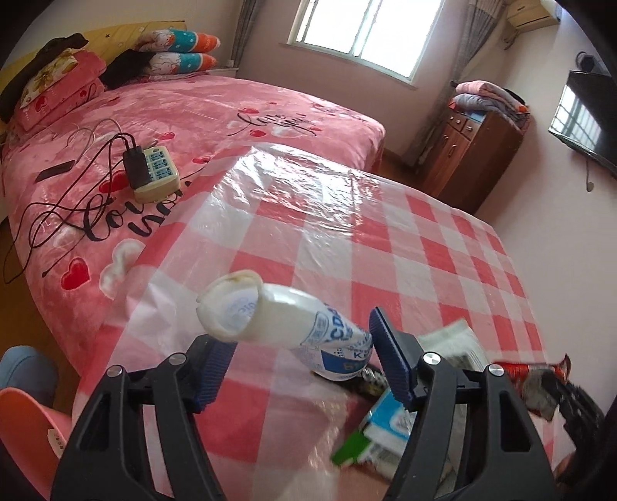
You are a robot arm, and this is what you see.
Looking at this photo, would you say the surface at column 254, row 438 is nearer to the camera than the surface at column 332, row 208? yes
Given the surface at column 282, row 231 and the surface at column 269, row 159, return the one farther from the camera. It would be the surface at column 269, row 159.
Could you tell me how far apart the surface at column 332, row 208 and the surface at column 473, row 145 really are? I get 1353 mm.
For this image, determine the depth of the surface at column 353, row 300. The camera is 210 mm from the surface at column 353, row 300.
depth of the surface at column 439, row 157 Approximately 1567 mm.
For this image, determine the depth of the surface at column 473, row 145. I'd estimate 1041 mm.
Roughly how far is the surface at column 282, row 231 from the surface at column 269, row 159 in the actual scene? Looks like 162 mm.
